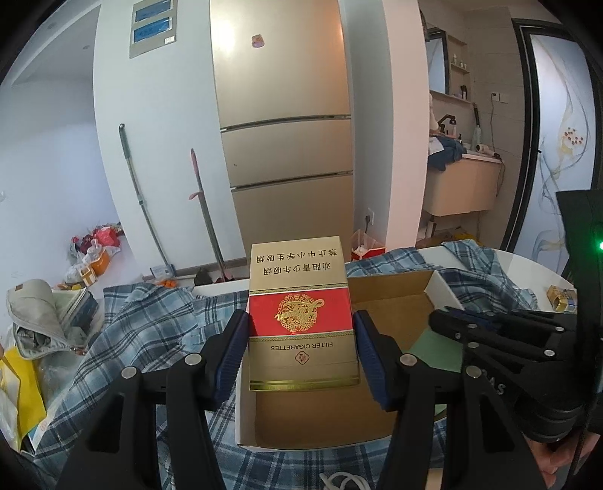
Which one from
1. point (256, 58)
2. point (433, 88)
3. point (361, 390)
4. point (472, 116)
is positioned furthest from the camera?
point (472, 116)

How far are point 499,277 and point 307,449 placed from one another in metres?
0.368

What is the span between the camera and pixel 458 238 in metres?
1.771

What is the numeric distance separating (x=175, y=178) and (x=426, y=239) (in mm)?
1968

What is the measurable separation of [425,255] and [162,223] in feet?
5.112

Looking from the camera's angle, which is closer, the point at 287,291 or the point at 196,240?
the point at 287,291

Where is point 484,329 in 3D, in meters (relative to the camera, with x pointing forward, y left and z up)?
(0.113, -0.124, -0.051)

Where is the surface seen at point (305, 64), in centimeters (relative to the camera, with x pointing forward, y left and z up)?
(66.7, -1.5, 72.6)

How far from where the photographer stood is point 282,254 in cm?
13.7

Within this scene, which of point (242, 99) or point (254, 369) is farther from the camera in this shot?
point (242, 99)

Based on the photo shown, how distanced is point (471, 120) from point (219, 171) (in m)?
2.066

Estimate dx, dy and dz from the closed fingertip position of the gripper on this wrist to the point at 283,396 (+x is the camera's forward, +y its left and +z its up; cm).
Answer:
(6.6, 1.7, -10.5)

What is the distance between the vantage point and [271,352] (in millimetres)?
109

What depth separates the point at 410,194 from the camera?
45.35 inches

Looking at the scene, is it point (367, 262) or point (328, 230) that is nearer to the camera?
point (367, 262)

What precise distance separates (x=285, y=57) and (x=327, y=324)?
942 millimetres

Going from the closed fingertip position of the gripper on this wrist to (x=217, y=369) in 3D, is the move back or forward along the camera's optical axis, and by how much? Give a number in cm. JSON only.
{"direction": "back", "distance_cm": 5.7}

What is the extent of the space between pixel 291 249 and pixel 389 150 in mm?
1138

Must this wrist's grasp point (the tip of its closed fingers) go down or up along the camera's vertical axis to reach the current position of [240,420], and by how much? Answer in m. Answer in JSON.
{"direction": "down", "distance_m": 0.094}

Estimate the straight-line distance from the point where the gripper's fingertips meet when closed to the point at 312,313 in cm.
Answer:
1.5

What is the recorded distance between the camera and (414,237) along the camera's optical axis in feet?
4.347

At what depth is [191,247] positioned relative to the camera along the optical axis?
4.997 feet

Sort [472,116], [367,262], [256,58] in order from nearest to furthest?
[367,262] < [256,58] < [472,116]

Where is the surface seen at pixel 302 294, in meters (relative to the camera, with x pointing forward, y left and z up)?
(0.123, -0.001, -0.021)

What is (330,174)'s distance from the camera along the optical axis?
93.8cm

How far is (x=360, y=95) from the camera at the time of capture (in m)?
1.125

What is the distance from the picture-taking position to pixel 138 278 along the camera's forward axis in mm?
1622
